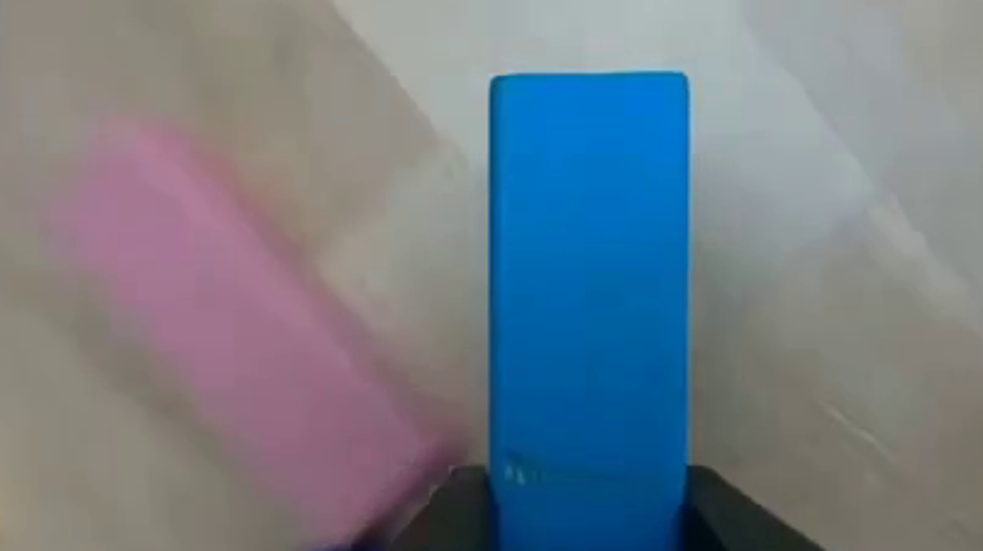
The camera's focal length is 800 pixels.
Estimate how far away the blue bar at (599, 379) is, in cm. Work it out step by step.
Actual size ~ 2.2 cm
Edge pixels: (491, 379), (686, 379)
Size in the image = 686 - 491 = 195 px
Depth = focal length * actual size / size in the image = 800 * 2.2 / 195 = 9.0 cm
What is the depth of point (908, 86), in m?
0.114
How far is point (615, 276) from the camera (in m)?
0.089
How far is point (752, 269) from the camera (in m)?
0.120
